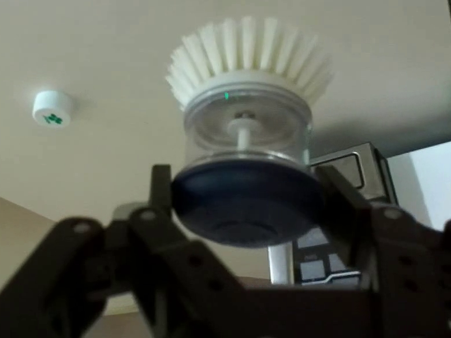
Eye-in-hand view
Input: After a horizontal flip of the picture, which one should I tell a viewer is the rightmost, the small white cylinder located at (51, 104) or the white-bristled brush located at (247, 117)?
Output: The small white cylinder.
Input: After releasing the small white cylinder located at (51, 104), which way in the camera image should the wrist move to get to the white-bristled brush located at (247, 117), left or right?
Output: Right.
